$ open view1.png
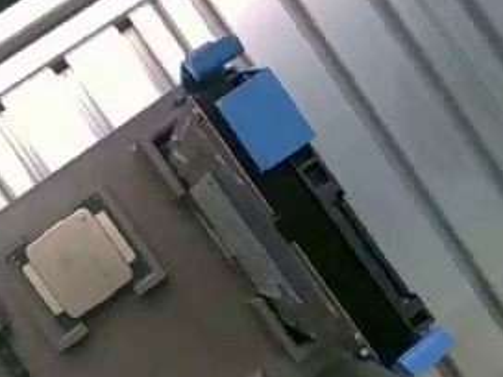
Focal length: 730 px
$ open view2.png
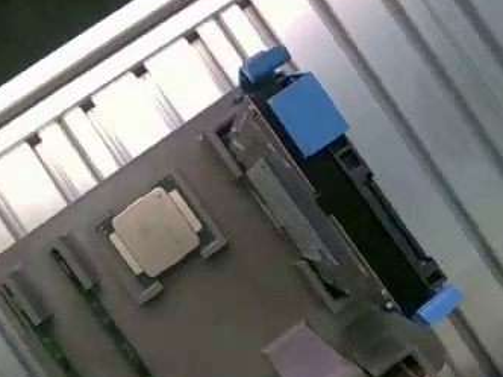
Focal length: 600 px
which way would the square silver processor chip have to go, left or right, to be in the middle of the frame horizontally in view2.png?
right
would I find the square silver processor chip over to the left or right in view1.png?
left
